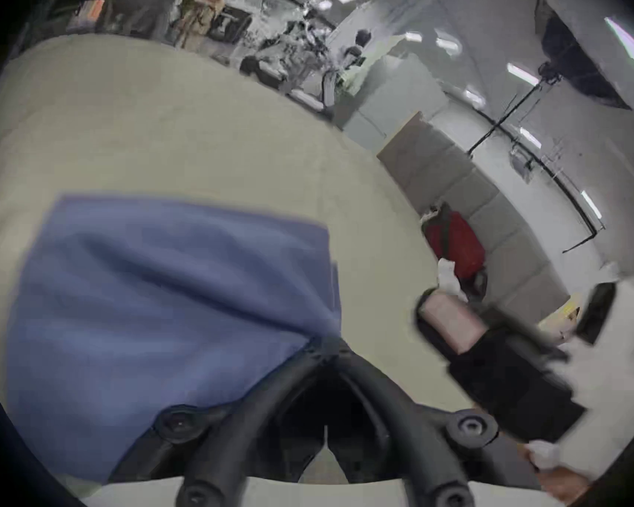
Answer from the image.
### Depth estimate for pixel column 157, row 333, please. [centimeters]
9.2 centimeters

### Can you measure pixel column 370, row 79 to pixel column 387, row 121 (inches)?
30.6 inches

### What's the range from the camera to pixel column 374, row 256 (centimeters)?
35.1 centimeters

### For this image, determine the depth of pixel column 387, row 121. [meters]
2.588 meters

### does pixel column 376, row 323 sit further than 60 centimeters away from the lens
No

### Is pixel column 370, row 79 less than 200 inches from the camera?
Yes

